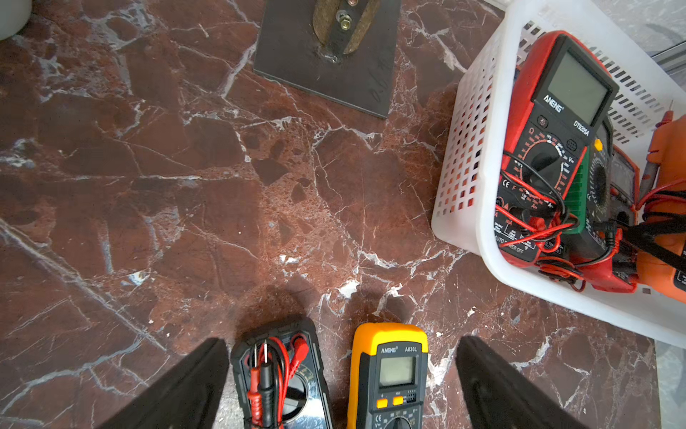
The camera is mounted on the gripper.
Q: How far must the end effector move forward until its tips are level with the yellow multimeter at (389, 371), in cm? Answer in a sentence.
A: Projected onto the approach axis, the distance from the fingertips to the yellow multimeter at (389, 371) comes to 6.5cm.
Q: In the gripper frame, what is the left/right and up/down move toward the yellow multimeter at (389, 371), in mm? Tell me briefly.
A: Move the gripper 41mm right and 120mm down.
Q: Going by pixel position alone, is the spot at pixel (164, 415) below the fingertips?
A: Yes.
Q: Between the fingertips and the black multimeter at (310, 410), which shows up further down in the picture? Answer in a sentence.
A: In the picture, the black multimeter at (310, 410) appears further down.
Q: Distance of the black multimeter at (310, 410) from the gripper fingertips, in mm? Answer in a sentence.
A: From the fingertips, the distance to the black multimeter at (310, 410) comes to 135mm.
